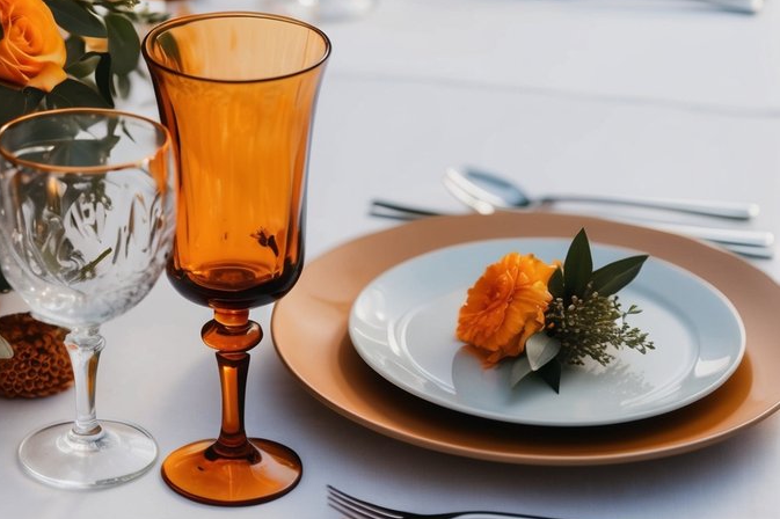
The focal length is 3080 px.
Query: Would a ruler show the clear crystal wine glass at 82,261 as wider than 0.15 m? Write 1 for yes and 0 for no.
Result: 0
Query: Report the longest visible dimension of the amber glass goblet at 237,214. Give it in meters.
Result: 0.21 m.
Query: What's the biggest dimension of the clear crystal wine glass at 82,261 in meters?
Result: 0.16 m.
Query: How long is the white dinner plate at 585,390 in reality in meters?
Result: 0.18 m.
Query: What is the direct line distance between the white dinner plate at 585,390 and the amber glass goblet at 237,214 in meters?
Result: 0.18 m.
